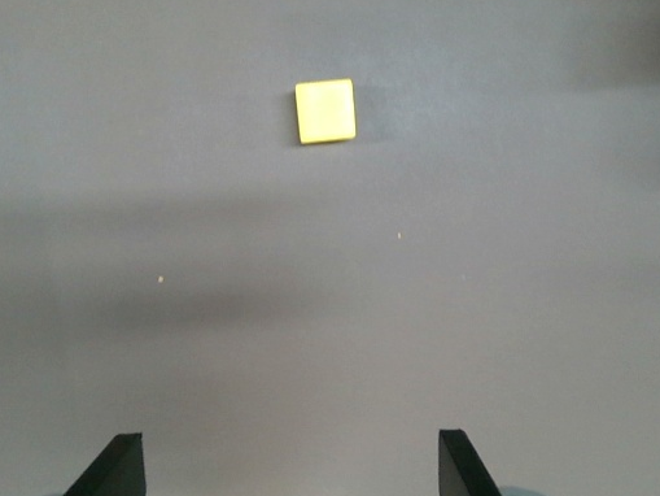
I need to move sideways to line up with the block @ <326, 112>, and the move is 1.5 cm right.
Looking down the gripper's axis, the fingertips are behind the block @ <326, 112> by 31.2 cm.
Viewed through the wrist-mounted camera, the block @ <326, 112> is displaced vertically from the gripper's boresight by 15.7 cm up.
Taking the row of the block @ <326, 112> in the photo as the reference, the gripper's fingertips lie below it.
